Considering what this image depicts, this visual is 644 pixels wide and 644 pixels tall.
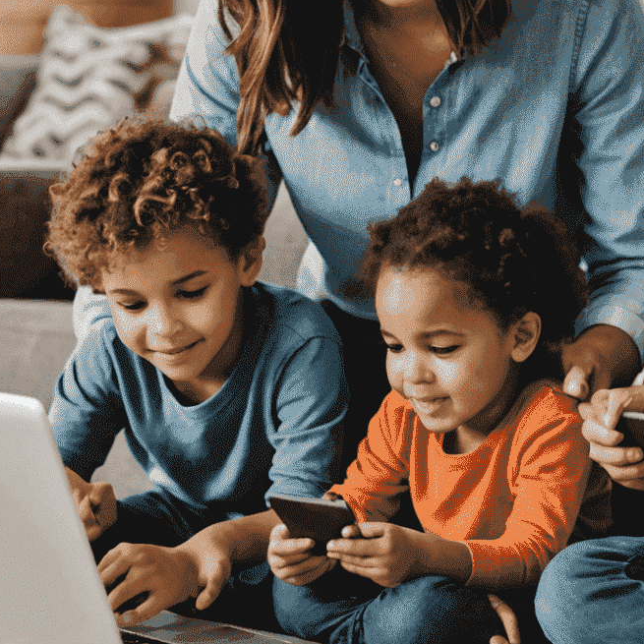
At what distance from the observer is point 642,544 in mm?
1600

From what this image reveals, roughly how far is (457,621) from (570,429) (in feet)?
0.67

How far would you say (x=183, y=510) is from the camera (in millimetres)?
1944

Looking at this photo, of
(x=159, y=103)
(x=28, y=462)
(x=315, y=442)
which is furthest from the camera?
(x=159, y=103)

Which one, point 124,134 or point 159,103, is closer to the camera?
point 124,134

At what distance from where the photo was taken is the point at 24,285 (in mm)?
2847

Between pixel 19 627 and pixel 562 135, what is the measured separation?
0.73m

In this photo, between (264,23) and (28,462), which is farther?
(264,23)

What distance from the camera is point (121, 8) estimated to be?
4.58 m

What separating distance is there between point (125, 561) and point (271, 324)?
0.31m

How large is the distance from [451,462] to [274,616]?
0.31 metres

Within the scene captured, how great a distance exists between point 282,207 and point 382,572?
1.11m

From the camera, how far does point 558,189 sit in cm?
191

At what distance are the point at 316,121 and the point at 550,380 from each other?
40cm

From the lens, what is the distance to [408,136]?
194 centimetres

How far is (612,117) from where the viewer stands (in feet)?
6.05

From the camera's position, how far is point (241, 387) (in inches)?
72.9

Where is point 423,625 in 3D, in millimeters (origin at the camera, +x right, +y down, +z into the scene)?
(93, 276, 1685)

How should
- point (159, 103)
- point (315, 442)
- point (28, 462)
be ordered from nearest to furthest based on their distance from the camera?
point (28, 462)
point (315, 442)
point (159, 103)

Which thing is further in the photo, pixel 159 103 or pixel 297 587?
pixel 159 103

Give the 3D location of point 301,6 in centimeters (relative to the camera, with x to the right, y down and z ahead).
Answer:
(-2, -33, 187)

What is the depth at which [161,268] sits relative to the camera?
1788 millimetres

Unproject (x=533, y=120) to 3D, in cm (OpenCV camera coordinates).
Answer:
(22, -21, 185)
